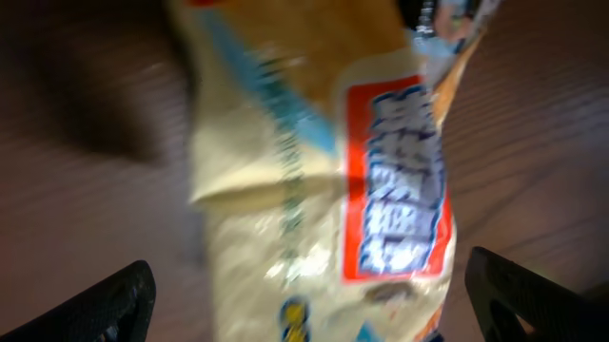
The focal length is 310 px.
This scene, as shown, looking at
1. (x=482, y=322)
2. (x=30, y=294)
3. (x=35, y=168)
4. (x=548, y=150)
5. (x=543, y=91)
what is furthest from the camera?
(x=548, y=150)

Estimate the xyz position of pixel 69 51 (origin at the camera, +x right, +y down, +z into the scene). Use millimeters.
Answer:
(-80, -41, 105)

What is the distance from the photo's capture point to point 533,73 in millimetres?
158

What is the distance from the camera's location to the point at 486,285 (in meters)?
0.084

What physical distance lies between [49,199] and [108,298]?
0.253 ft

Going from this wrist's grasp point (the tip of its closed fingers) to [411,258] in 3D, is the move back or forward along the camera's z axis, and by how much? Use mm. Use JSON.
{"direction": "forward", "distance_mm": 32}

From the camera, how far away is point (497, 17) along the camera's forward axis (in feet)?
0.456

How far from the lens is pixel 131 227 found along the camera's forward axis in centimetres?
13.8

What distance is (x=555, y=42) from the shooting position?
0.153 m

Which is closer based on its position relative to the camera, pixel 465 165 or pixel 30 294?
pixel 30 294

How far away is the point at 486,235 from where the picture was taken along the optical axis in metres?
0.206

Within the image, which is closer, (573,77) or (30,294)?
(30,294)

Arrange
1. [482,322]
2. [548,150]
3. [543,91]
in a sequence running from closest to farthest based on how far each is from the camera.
[482,322], [543,91], [548,150]

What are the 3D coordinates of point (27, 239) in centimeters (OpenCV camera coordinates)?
(-11.5, 3.0, 12.9)

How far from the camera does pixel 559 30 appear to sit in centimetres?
15.1

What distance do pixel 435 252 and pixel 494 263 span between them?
0.047 meters

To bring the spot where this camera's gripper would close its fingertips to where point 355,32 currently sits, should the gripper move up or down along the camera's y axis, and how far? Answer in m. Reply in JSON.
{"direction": "up", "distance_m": 0.079}

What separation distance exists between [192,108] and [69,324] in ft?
0.271

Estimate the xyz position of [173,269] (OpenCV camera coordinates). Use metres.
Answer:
(-0.064, 0.050, 0.154)

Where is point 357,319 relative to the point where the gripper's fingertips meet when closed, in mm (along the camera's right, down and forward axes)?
(24, 29, 36)

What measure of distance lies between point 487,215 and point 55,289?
242mm

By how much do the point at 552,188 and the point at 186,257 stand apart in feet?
0.760

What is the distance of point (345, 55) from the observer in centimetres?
9.8

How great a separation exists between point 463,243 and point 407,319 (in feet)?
0.307

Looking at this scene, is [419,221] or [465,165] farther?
[465,165]

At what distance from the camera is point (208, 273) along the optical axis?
0.160m

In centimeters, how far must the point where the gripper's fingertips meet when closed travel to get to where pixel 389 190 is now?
4.7
